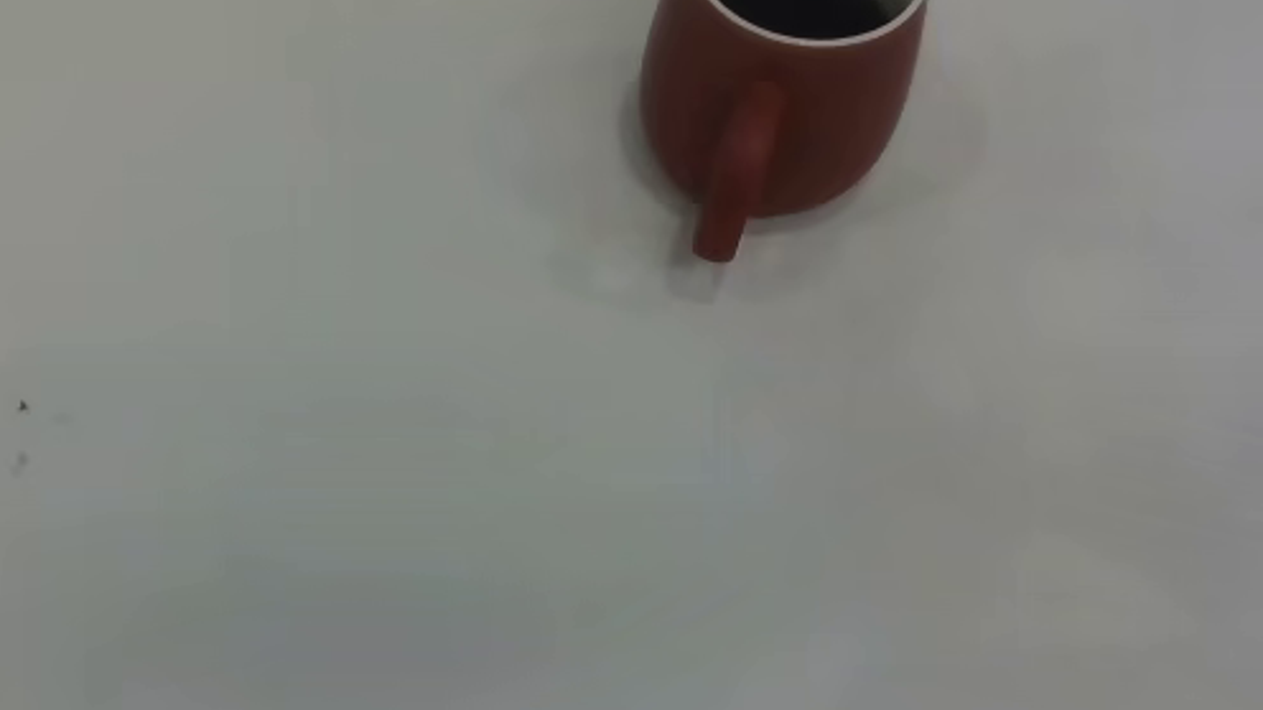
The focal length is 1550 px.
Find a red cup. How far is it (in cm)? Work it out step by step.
Pixel: (762, 120)
Opposite edges: (640, 90), (907, 90)
Span in the image = 907 − 640 = 267 px
Actual span ≈ 9.3 cm
Distance = focal length × actual span / span in the image = 1550 × 9.3 / 267 = 54.0 cm
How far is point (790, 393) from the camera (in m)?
0.549
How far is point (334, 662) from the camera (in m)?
0.505
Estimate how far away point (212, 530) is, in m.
0.525
